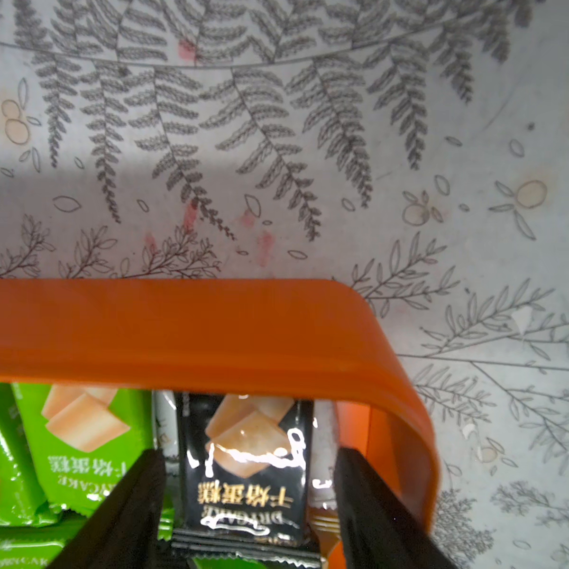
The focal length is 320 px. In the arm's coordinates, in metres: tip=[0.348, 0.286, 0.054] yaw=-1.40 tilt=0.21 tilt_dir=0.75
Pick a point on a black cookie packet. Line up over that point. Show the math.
Black cookie packet: pixel (243, 435)
Where the gripper would land: (253, 451)
Offset right in the image ≈ -0.003 m
Offset up in the image ≈ 0.005 m
Image right, in the arm's axes = (cos(yaw), sin(yaw)) = (cos(-1.40), sin(-1.40)) = (0.170, -0.985)
Image up, in the arm's axes = (-sin(yaw), cos(yaw)) = (0.985, 0.170)
Move = offset right · image right + offset up · image up = -0.003 · (0.170, -0.985) + 0.005 · (0.985, 0.170) = (0.004, 0.004) m
Goal = tip + move = (0.348, 0.286) + (0.004, 0.004) = (0.352, 0.290) m
Length of the move = √(0.004² + 0.004²) = 0.006 m
Already lined up (within 0.02 m)? 0.006 < 0.02, so yes
